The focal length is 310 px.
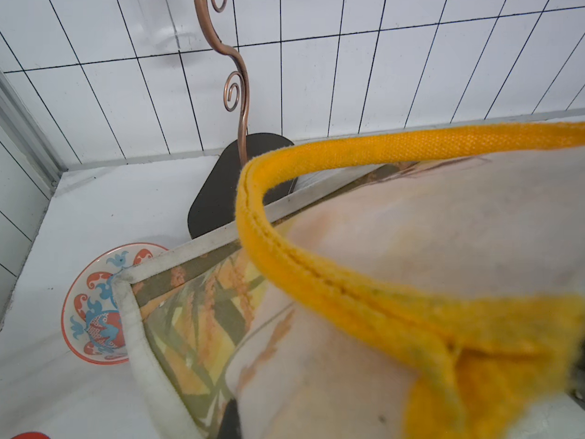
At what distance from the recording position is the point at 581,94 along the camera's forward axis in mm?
561

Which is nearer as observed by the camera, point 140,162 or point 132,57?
point 132,57

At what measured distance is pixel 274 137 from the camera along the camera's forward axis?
1.562ft

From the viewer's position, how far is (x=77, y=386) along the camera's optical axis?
10.82 inches

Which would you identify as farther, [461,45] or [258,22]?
[461,45]

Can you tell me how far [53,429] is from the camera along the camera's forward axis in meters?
0.25

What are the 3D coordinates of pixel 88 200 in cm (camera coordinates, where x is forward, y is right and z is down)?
(42.0, -29.6, -2.6)

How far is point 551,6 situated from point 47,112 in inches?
26.96

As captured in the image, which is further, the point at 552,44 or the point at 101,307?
the point at 552,44

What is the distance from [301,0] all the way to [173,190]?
0.28 m

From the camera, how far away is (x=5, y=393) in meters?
0.27

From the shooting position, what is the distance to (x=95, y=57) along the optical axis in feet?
1.26

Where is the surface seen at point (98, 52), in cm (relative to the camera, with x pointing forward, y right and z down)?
(38.3, -24.9, -20.0)

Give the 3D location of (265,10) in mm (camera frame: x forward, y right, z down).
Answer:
(390, -35, -235)

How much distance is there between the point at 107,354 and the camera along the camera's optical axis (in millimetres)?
258

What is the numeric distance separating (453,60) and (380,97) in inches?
3.91

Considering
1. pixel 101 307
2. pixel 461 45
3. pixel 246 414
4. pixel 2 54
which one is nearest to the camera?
pixel 246 414

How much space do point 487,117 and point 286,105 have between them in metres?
0.33

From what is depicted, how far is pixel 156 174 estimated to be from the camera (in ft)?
1.49

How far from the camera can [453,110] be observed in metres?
0.54

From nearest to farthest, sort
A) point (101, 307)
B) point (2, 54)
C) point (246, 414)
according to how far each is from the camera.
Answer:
point (246, 414) → point (101, 307) → point (2, 54)

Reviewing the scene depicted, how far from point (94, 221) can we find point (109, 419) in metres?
0.24

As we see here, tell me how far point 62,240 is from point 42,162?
0.15 meters
